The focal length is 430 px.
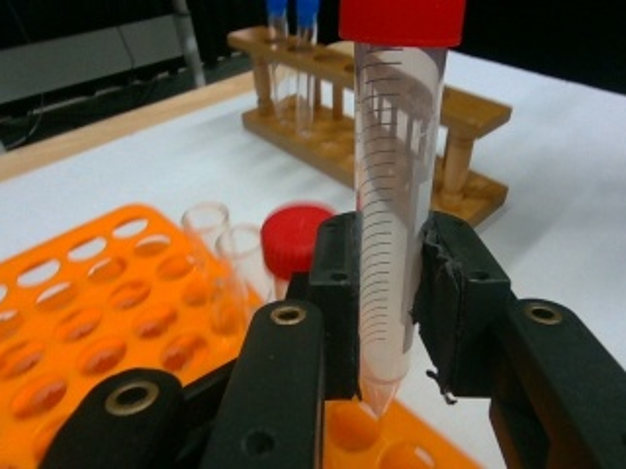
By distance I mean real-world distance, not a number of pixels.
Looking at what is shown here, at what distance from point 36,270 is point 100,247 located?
0.103 ft

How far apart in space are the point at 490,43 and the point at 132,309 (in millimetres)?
1050

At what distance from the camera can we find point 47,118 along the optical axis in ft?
6.256

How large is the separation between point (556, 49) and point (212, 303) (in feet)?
3.164

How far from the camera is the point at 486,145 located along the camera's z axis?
36.7 cm

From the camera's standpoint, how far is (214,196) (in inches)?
13.05

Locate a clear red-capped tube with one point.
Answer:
(396, 196)

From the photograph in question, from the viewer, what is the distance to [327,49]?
0.321 metres

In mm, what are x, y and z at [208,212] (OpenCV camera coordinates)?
(-35, -8, 147)

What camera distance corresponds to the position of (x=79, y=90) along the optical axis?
1997 millimetres

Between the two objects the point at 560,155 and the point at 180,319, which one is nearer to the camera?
the point at 180,319

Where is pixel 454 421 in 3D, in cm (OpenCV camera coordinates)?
(6.4, 8.5, 18.6)

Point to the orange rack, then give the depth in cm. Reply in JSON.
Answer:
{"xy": [53, 331], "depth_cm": 18.1}

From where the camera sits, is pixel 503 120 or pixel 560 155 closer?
pixel 503 120

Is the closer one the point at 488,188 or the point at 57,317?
the point at 57,317

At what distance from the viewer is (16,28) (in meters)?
1.616

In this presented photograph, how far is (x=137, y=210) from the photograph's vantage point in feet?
0.793

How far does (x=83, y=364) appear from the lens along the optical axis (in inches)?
6.67

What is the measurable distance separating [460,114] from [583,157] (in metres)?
0.190
